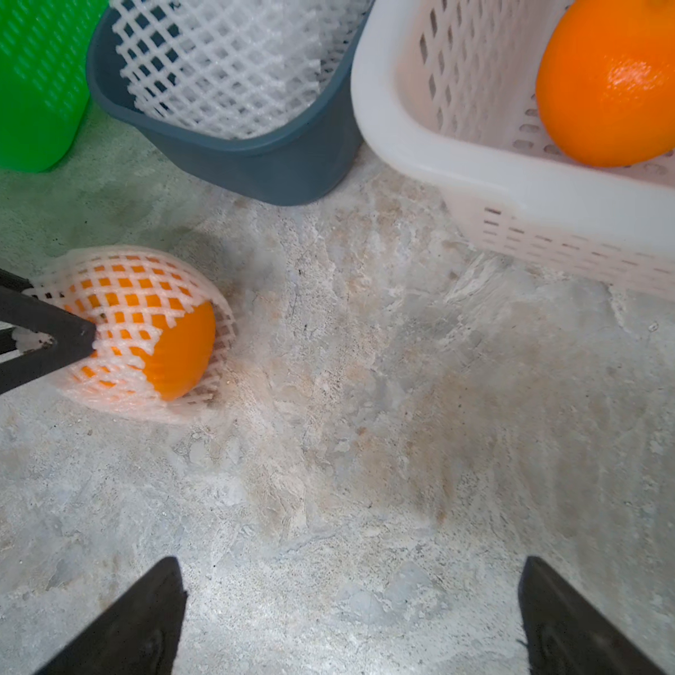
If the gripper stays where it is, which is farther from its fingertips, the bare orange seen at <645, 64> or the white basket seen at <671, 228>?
bare orange
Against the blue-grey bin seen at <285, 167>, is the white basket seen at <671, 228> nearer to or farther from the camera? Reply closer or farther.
closer
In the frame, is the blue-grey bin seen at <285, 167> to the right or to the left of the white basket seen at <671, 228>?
left
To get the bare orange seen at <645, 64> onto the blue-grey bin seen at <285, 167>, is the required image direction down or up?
down
